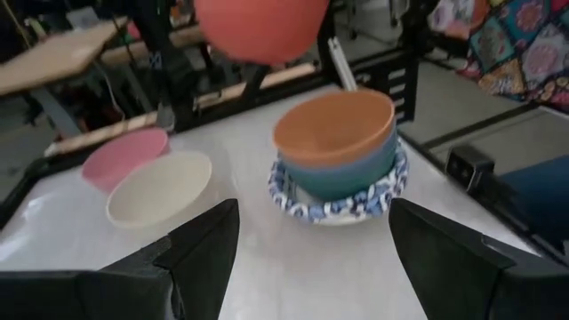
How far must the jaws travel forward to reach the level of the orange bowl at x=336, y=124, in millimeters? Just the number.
317
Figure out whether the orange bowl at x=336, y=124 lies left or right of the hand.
right
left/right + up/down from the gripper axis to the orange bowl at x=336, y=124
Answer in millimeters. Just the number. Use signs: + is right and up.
(60, -35)
